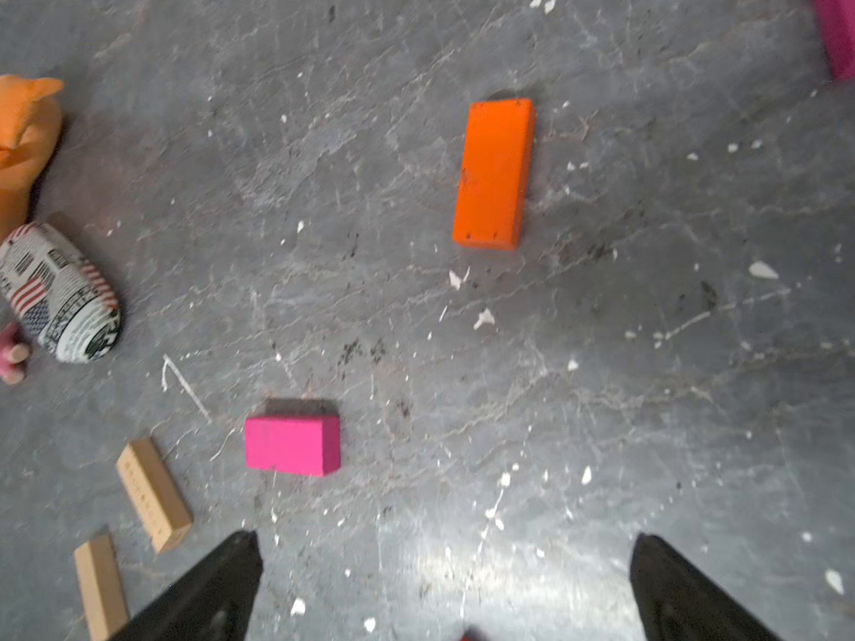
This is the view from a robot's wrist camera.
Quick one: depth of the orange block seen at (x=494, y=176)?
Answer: Approx. 176mm.
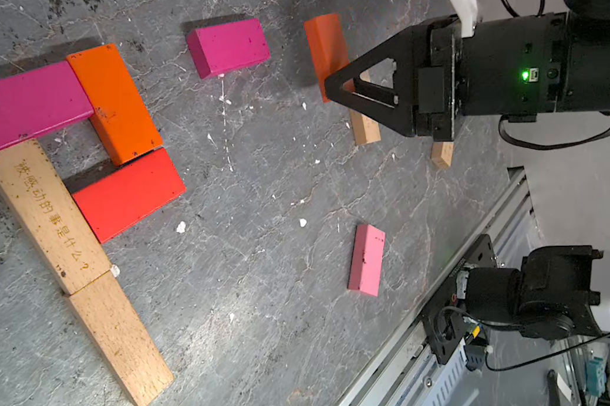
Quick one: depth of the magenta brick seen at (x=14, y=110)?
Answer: Approx. 191mm.
